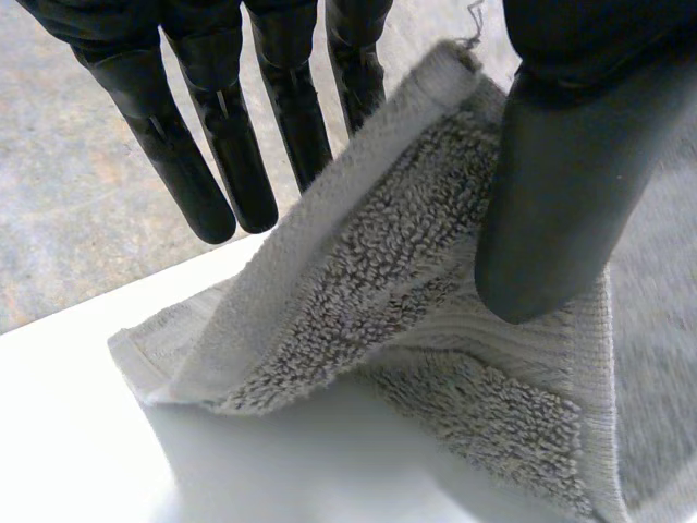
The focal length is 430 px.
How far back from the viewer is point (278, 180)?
65.6 cm

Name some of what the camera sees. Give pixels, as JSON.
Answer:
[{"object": "hem", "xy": [371, 173]}]

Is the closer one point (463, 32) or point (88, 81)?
point (88, 81)

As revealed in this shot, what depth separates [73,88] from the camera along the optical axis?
20.42 inches

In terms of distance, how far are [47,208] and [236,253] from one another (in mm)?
237

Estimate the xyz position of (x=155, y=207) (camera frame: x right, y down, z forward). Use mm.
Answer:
(-267, -79, 584)

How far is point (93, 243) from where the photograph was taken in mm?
558

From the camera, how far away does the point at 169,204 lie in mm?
592

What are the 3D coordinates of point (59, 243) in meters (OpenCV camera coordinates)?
(-0.371, -0.028, 0.542)

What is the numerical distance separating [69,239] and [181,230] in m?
0.14

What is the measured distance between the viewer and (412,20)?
70.8 centimetres

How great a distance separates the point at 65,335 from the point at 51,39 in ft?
1.14

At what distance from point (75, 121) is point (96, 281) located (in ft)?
0.67

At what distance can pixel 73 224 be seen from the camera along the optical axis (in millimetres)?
545

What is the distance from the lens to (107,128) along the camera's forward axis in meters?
0.54

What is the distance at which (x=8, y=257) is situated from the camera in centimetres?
52.0

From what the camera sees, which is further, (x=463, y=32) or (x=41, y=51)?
(x=463, y=32)
